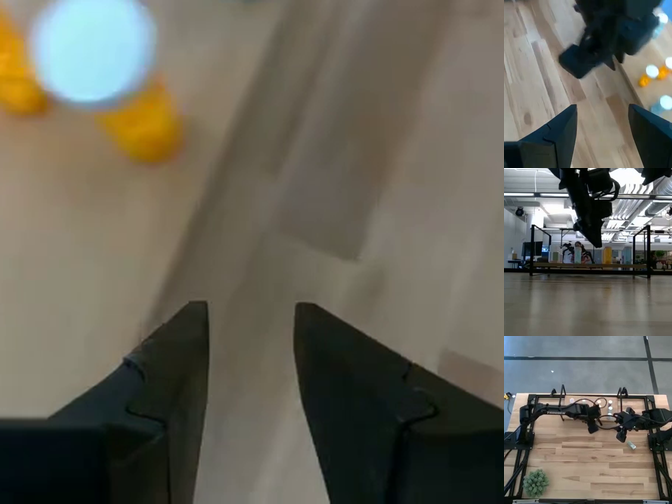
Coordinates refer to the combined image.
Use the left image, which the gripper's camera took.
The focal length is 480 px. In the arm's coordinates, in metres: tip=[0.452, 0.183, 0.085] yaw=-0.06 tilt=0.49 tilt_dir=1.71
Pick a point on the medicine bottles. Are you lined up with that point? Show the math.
Medicine bottles: pixel (95, 63)
Spot straight below the gripper: (263, 317)
Offset right in the picture ≈ -0.035 m
Offset up in the picture ≈ 0.057 m
Picture right, in the arm's axes = (cos(yaw), sin(yaw)) = (cos(-0.06), sin(-0.06)) = (0.998, -0.060)
Picture up, in the arm's axes = (-sin(yaw), cos(yaw)) = (0.060, 0.998)
Move = offset right × picture right + offset up × picture up = -0.035 × (0.998, -0.060) + 0.057 × (0.060, 0.998) = (-0.032, 0.059) m
Target = tip + move = (0.452, 0.183) + (-0.032, 0.059) = (0.420, 0.242) m
Distance to move = √((-0.032)² + 0.059²) = 0.067 m
Lined up (within 0.02 m)? 0.067 ≥ 0.02, so no
